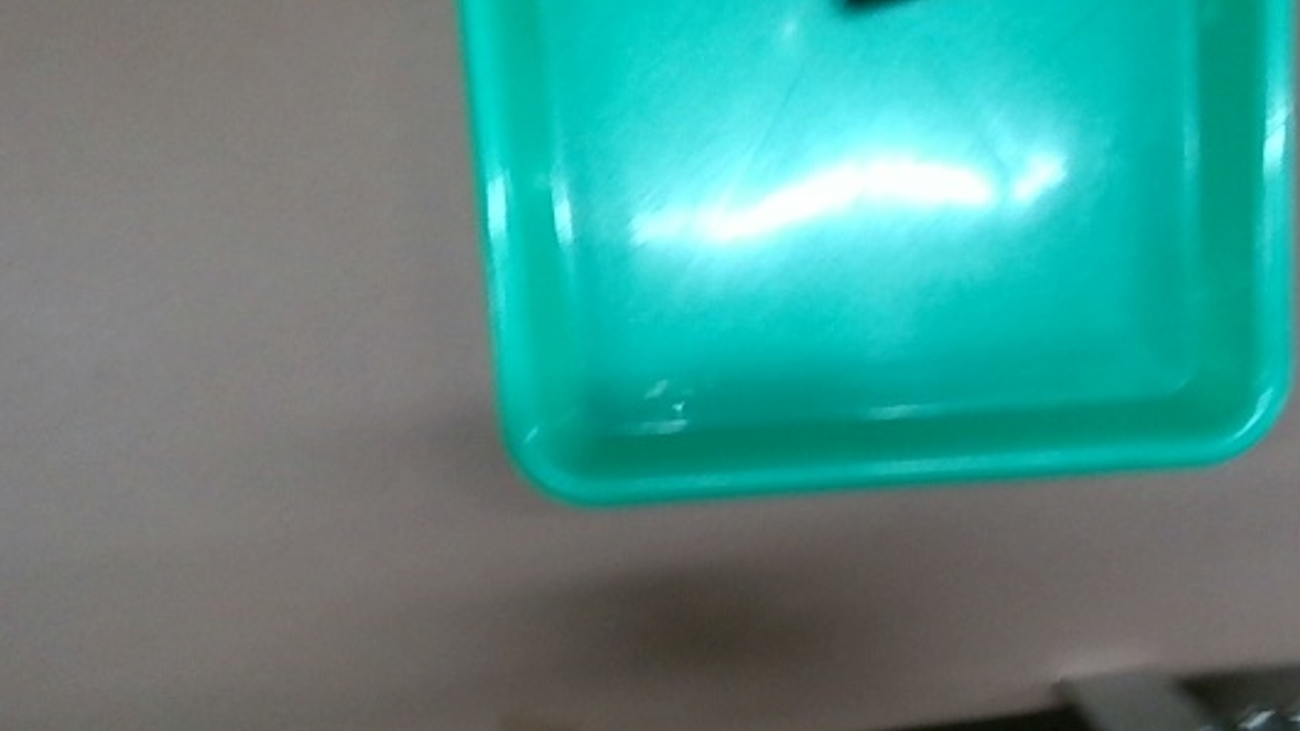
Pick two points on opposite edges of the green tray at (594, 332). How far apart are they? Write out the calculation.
True span ~ 25.3 cm
Opposite edges: (477, 174), (1291, 174)
Apparent span = 1291 - 477 = 814 px
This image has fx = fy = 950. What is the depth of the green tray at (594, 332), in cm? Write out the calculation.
Depth = focal length * true span / apparent span = 950 * 25.3 / 814 = 29.5 cm
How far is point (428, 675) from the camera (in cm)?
34.3
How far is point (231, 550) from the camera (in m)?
0.34
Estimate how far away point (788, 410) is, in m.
0.33
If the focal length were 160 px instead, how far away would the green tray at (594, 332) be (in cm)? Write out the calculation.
Depth = focal length * true span / apparent span = 160 * 25.3 / 814 = 5.0 cm
